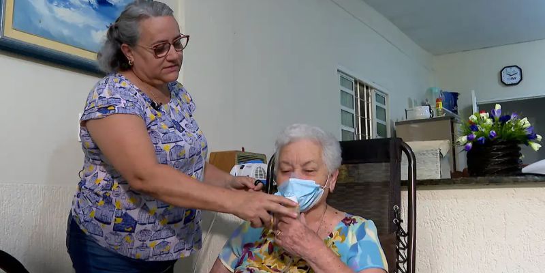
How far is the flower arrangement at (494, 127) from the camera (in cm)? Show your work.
Opposite edges: (456, 140), (542, 138)
Actual size ≈ 30.5 cm
Size in the image = √((542 - 456)² + (140 - 138)²) = 86 px
Focal length ≈ 460 px
Distance from the camera = focal length × actual size / size in the image = 460 × 30.5 / 86 = 163.1 cm
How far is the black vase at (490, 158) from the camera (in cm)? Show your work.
Opposite edges: (466, 157), (521, 155)
Actual size ≈ 19.6 cm
Size in the image = √((521 - 466)² + (157 - 155)²) = 55 px
Distance from the camera = focal length × actual size / size in the image = 460 × 19.6 / 55 = 163.9 cm
